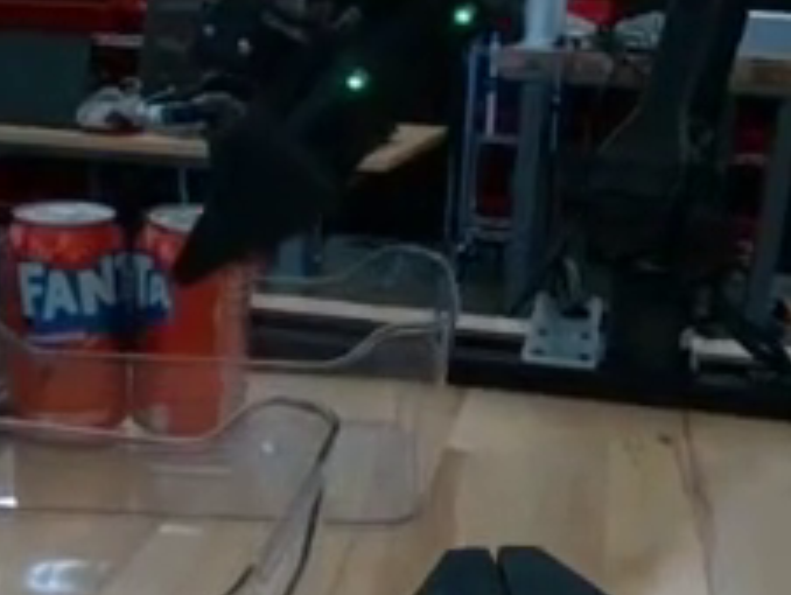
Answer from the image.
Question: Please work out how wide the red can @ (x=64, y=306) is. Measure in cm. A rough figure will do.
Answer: 6 cm

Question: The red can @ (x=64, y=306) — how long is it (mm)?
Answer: 118 mm

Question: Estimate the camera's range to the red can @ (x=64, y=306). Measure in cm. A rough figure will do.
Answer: 61 cm

